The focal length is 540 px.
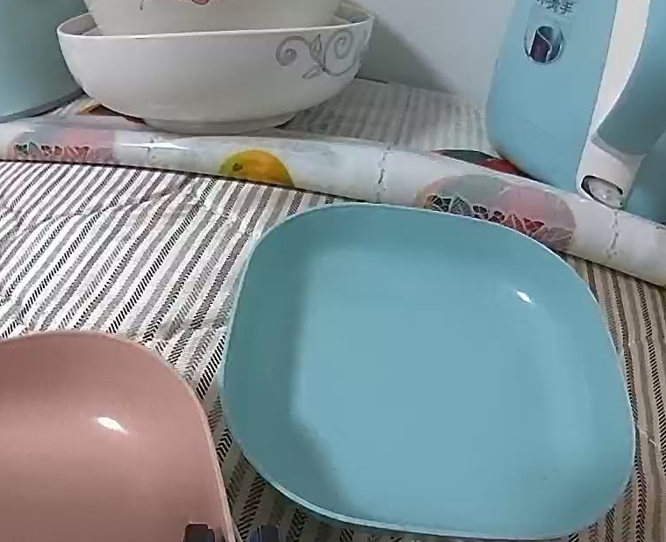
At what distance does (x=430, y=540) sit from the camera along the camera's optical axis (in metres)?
0.15

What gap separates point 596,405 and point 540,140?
0.17m

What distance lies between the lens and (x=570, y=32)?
0.842ft

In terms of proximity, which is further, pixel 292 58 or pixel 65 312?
pixel 292 58

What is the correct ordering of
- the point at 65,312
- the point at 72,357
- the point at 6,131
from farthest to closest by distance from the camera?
the point at 6,131
the point at 65,312
the point at 72,357

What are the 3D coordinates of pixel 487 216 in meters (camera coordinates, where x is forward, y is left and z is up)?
(0.265, -0.078, 0.030)

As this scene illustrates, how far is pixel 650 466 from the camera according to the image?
18.5 centimetres

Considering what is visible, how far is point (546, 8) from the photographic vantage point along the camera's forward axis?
10.48 inches

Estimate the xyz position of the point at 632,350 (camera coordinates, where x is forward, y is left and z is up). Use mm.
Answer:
(230, -145, -29)

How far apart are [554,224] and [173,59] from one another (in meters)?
0.20

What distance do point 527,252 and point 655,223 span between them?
0.341 feet

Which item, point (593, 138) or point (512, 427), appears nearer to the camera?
point (512, 427)

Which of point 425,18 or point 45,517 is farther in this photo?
point 425,18

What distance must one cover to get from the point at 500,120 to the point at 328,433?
23.8cm

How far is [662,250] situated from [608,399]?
4.82 inches

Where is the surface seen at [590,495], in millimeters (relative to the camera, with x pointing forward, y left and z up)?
(151, -87, -65)

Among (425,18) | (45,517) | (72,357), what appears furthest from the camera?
(425,18)

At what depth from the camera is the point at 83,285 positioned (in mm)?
228

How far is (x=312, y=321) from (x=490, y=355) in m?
0.07

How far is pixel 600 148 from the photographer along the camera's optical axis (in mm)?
266

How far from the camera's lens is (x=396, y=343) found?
8.31 inches

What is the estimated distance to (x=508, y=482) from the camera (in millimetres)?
171

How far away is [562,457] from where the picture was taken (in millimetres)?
176
